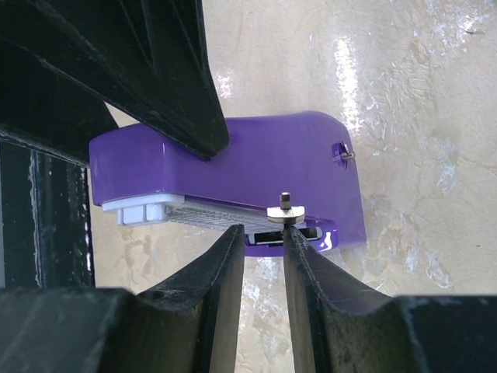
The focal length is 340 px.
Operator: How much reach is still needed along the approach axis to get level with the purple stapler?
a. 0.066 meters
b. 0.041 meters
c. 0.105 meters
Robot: b
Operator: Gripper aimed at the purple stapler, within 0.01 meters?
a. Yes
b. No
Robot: b
